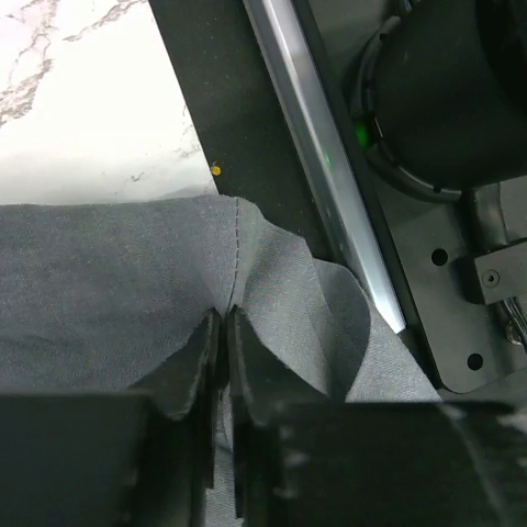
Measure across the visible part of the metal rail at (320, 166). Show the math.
Real span ~ 1.6 cm
Opposite edges: (305, 172), (347, 157)
Span in pixels = sqrt((347 - 305)**2 + (172 - 157)**2) = 45 px
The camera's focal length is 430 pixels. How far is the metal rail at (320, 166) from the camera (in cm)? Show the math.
Distance from the camera = focal length * real span / span in pixels = 430 * 1.6 / 45 = 15.3 cm
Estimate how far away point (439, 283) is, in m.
0.16
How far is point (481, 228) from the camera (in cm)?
15.2
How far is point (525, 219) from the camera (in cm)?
15.8
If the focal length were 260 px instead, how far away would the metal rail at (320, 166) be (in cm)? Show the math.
Distance from the camera = focal length * real span / span in pixels = 260 * 1.6 / 45 = 9.2 cm
